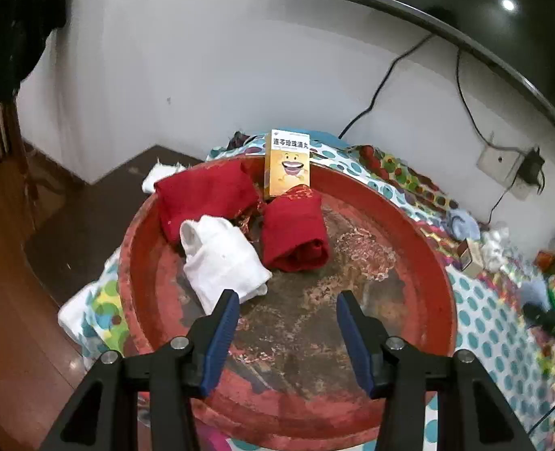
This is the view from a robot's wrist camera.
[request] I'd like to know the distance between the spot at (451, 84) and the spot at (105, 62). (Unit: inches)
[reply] 37.1
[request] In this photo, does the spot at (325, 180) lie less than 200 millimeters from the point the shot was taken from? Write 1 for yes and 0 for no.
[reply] 0
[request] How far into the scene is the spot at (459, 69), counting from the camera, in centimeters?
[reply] 28.5
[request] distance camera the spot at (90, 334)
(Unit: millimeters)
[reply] 160
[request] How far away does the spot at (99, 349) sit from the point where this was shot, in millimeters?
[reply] 168
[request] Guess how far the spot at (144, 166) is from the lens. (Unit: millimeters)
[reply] 545
